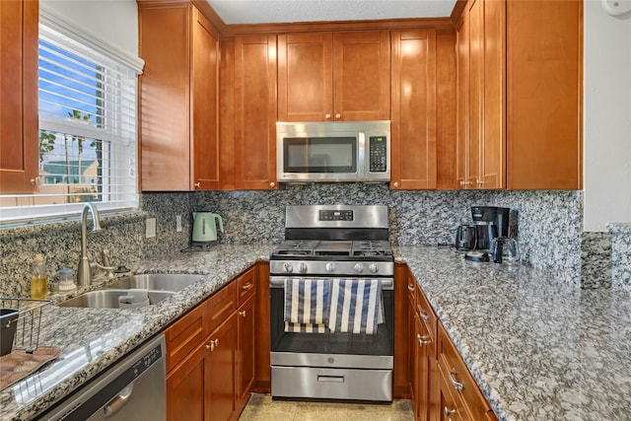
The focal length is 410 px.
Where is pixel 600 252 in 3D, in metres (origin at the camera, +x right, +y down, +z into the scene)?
(1.12, 0.17, 1.63)

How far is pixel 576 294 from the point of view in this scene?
62.2 inches

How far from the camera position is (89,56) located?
6.81 feet

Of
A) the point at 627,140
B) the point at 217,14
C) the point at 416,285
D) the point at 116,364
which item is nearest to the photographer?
the point at 116,364

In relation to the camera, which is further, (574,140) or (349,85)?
(349,85)

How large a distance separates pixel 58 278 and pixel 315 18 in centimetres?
214

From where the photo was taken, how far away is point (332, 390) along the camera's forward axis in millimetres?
2527

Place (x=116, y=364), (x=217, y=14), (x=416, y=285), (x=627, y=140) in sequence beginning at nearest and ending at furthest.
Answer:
(x=116, y=364) < (x=627, y=140) < (x=416, y=285) < (x=217, y=14)

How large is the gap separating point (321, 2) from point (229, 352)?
2.06 m

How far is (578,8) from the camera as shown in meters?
1.64

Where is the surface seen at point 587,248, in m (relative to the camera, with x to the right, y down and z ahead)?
(1.07, 0.15, 1.64)

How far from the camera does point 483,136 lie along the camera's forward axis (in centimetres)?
208

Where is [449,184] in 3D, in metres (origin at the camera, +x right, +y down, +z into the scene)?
(0.90, -0.17, 2.80)

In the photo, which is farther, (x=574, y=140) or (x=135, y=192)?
(x=135, y=192)

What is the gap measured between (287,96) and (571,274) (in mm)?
1995

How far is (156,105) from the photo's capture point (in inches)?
97.0

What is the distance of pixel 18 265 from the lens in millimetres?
1553

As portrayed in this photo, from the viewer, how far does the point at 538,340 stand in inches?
43.7

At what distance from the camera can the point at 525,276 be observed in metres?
1.91

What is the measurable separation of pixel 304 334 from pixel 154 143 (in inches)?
57.7

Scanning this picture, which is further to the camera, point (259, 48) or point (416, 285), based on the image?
point (259, 48)

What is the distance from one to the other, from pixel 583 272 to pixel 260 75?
7.32 ft

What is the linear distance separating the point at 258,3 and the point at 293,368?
223cm
